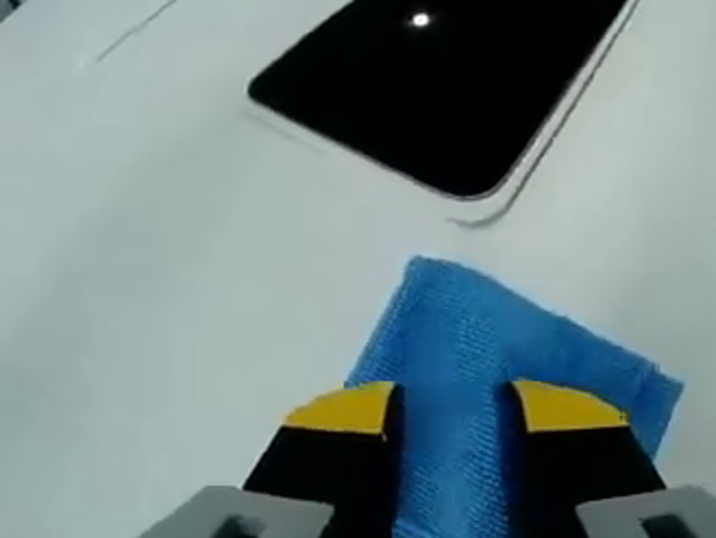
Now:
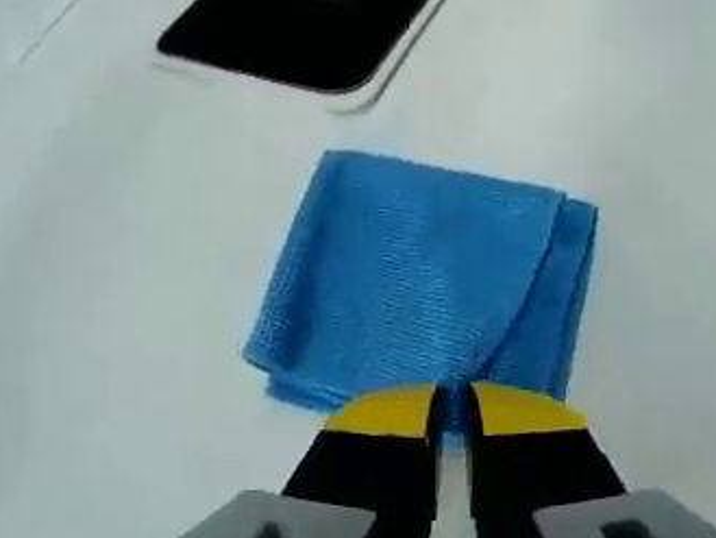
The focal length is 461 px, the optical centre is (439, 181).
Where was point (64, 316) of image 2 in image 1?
[114, 378]
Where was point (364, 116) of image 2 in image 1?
[483, 231]
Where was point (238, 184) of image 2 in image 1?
[332, 283]
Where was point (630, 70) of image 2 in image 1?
out of view
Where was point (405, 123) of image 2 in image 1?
[529, 245]
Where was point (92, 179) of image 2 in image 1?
[160, 232]
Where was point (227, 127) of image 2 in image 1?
[323, 210]
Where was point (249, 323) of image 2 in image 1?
hidden
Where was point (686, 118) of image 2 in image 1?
out of view
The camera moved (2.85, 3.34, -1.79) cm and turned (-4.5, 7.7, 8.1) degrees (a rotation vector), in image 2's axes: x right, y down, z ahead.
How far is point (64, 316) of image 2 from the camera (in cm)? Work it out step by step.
Same point in image 1: (114, 378)
Lens distortion: too large to triangulate
Depth by eye ~ 16.1 cm
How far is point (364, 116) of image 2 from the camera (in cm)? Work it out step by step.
Same point in image 1: (483, 231)
Lens distortion: small
With the camera's turn undone = (483, 231) rotated by (4.5, -7.7, -8.1) degrees = (425, 192)
Parallax in y = 192 - 116 = 76 px
Pixels from centre = 192 - 181 = 11 px
Depth = (focal length * move down - pixels from centre * move ahead) / parallax = (461 * 3.34 - 11 * (-1.79)) / 76 = (1539.74 - (-19.69)) / 76 = 1559.43 / 76 = 20.5 cm
